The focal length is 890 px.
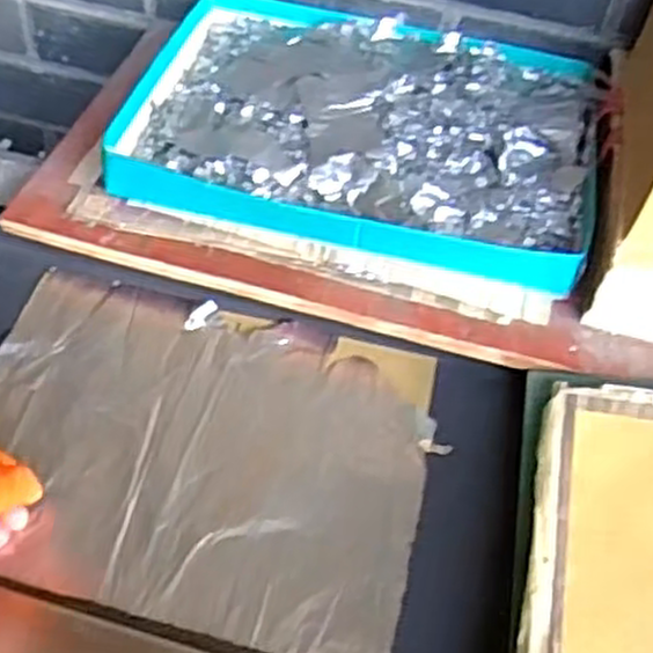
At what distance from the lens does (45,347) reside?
0.51m

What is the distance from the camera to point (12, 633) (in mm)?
437

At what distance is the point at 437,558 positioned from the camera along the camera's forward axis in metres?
0.45

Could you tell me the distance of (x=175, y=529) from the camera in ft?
1.48

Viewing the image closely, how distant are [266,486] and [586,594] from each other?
0.17 meters

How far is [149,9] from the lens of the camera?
718mm

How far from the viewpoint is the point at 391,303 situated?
0.52 meters

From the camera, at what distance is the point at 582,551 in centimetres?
41.2

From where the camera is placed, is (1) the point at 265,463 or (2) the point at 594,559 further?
(1) the point at 265,463

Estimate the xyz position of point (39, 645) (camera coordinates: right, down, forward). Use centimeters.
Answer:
(-14.1, 15.7, 43.5)

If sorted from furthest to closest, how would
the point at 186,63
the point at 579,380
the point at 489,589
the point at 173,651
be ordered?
the point at 186,63 → the point at 579,380 → the point at 489,589 → the point at 173,651

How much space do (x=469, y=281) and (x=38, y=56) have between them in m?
0.47

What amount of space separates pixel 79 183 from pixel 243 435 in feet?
0.68

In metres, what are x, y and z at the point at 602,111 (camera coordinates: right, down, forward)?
(0.184, -0.143, 0.600)

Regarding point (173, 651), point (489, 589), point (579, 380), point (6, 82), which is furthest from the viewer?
point (6, 82)

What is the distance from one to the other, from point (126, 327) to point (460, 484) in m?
0.21

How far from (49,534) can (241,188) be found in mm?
237

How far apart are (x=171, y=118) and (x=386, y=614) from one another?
351mm

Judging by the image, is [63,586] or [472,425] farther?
[472,425]

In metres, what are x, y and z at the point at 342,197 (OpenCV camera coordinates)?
(0.010, -0.081, 0.556)

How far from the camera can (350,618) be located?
43.1 cm

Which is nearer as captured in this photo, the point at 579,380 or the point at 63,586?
the point at 63,586

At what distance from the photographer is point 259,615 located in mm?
429
